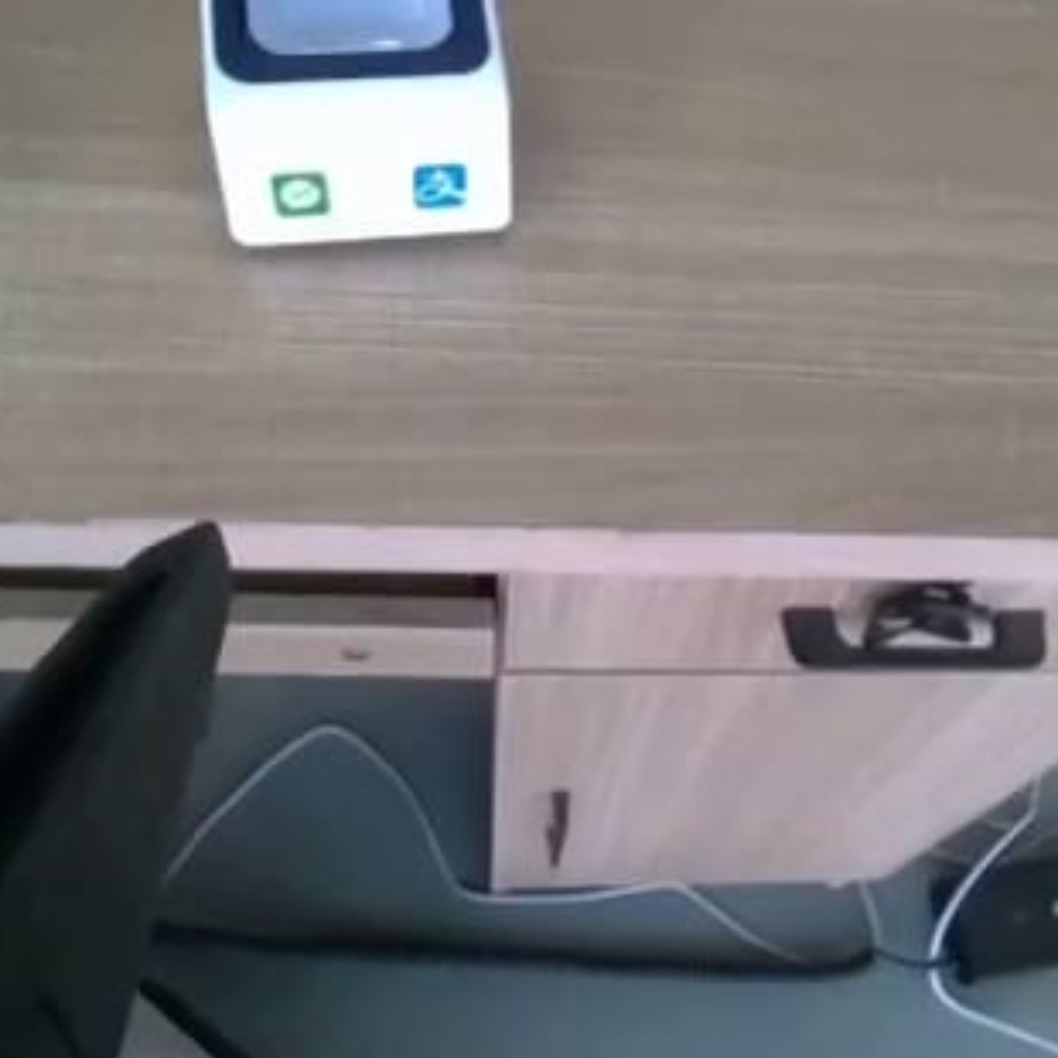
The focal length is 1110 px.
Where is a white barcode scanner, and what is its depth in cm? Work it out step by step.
Pixel: (353, 83)
Endpoints: (211, 125), (511, 108)
Span in the image = √((511 - 211)² + (125 - 108)²) = 300 px
Real span ≈ 9.1 cm
Depth = focal length × real span / span in the image = 1110 × 9.1 / 300 = 33.7 cm
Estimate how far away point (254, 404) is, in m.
0.35
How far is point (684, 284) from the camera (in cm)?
38.4
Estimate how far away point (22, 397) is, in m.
0.35
